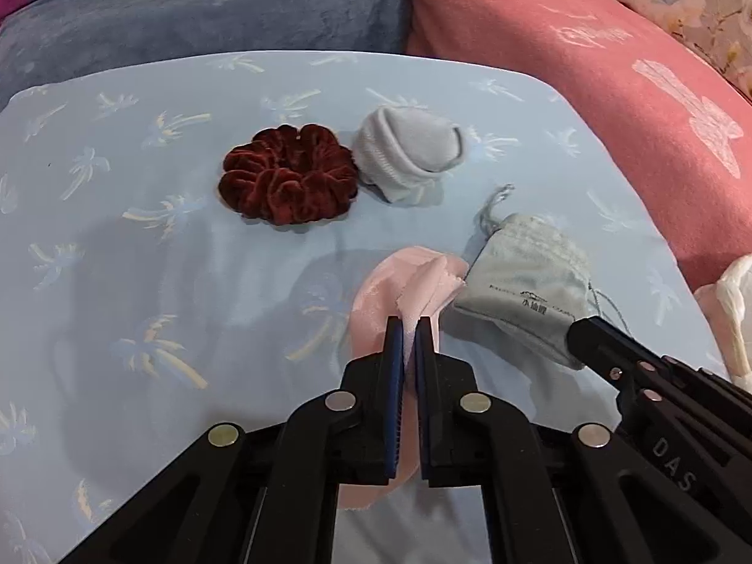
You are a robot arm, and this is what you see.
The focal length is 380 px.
Input: After a horizontal flip of the picture, which one should I tell a viewer is the rightmost, the grey drawstring pouch at column 528, row 297 or the rolled grey sock at column 409, row 152?
A) the grey drawstring pouch B) the rolled grey sock
Output: B)
Input: If the rolled grey sock at column 409, row 152 and the grey drawstring pouch at column 528, row 297 traded places in a tray, with the rolled grey sock at column 409, row 152 moving to where the grey drawstring pouch at column 528, row 297 is, which way in the image would the rolled grey sock at column 409, row 152 move, right or left?
A) right B) left
Output: A)
Input: If the image is revealed gradually from the bottom up, which of the rolled grey sock at column 409, row 152 or the grey drawstring pouch at column 528, row 297 appears last?
A) the grey drawstring pouch B) the rolled grey sock
Output: B)
Input: If this picture were rotated 90 degrees clockwise, which of the grey drawstring pouch at column 528, row 297 or the rolled grey sock at column 409, row 152 would be further left?
A) the grey drawstring pouch B) the rolled grey sock
Output: A)
